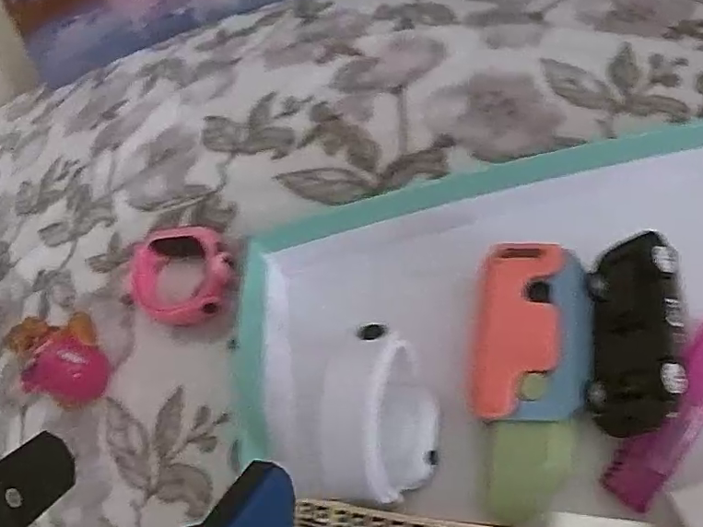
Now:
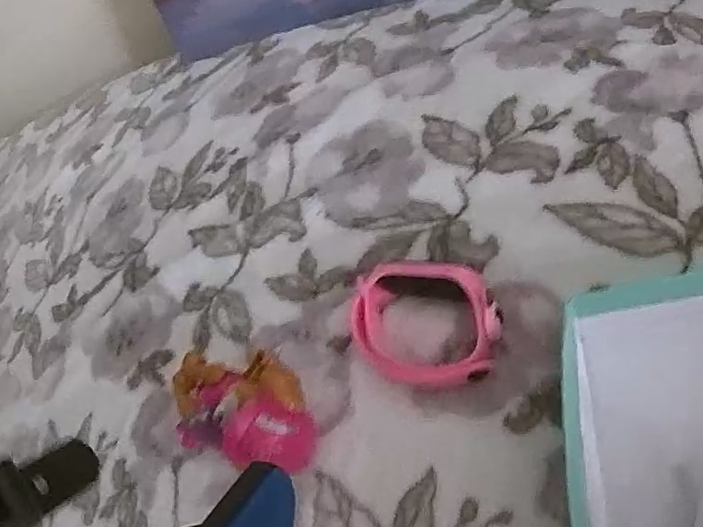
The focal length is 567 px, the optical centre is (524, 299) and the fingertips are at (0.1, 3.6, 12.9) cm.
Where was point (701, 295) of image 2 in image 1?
[363, 225]
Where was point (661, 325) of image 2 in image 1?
[338, 256]
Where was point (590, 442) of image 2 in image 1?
[273, 352]
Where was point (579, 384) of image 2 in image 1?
[264, 306]
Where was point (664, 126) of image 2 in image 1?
[382, 99]
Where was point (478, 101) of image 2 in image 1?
[247, 99]
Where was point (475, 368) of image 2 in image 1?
[205, 302]
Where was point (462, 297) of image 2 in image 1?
[201, 250]
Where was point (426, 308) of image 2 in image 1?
[185, 264]
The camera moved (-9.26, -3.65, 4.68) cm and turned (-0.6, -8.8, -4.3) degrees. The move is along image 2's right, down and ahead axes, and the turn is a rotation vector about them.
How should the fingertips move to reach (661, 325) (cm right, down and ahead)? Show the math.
Same point in image 1: (338, 256)
Lens distortion: small
With the camera's turn undone = (338, 256) rotated by (0.6, 8.8, 4.3) degrees = (434, 242)
Parallax in x = 434 - 661 = -227 px
Pixels from centre = 434 - 524 = -90 px
Depth = (focal length * move right - pixels from centre * move ahead) / parallax = (567 * (-9.26) - (-90) * 4.68) / (-227) = (-5250.42 - (-421.2)) / (-227) = -4829.22 / (-227) = 21.3 cm
Right of the camera = (x - centre x) * depth / focal length = (661 - 524) * 21.3 / 567 = 5.1 cm
Down from the camera = (y - centre y) * depth / focal length = (325 - 299) * 21.3 / 567 = 1.0 cm
From the fingertips = (right, down, depth) - fingertips = (5.1, 1.0, 21.3) - (0.1, 3.6, 12.9) = (5.0, -2.6, 8.4) cm
Would the fingertips close on that exact spot? no
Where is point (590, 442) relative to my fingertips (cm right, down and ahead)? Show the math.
Same point in image 1: (273, 352)
Lens distortion: too large to triangulate
Estimated depth: about 19.1 cm
Right of the camera = (x - centre x) * depth / focal length = (590 - 524) * 19.1 / 567 = 2.2 cm
Down from the camera = (y - centre y) * depth / focal length = (442 - 299) * 19.1 / 567 = 4.8 cm
From the fingertips = (right, down, depth) - fingertips = (2.2, 4.8, 19.1) - (0.1, 3.6, 12.9) = (2.1, 1.2, 6.2) cm
Would the fingertips close on that exact spot? no
